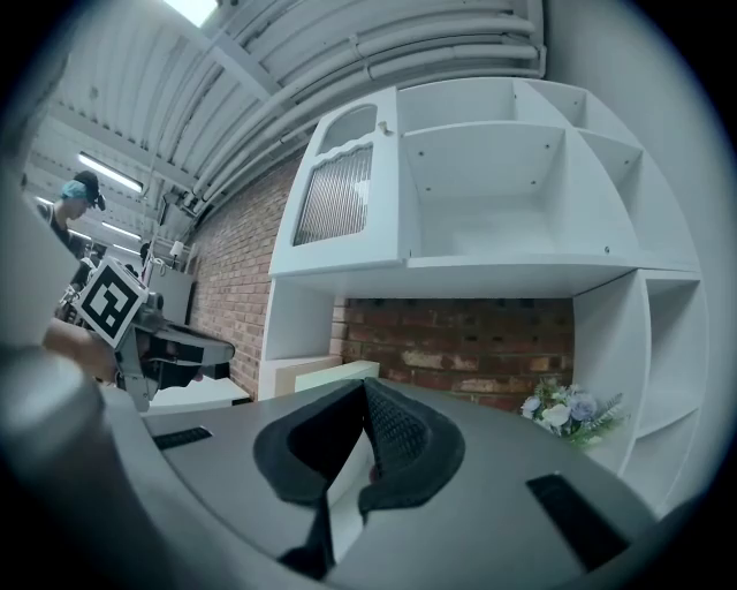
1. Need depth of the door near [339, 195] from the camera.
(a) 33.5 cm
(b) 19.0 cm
(a) 33.5 cm
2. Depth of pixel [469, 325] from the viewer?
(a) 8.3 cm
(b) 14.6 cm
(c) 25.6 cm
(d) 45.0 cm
(d) 45.0 cm
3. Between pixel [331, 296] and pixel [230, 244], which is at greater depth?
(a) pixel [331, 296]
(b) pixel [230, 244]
(b) pixel [230, 244]
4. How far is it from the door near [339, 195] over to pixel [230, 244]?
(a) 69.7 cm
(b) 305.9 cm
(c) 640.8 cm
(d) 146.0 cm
(d) 146.0 cm
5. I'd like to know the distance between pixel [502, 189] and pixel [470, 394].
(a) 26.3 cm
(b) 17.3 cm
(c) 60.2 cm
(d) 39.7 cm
(c) 60.2 cm
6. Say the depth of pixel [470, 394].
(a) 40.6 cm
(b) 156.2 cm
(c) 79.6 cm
(a) 40.6 cm
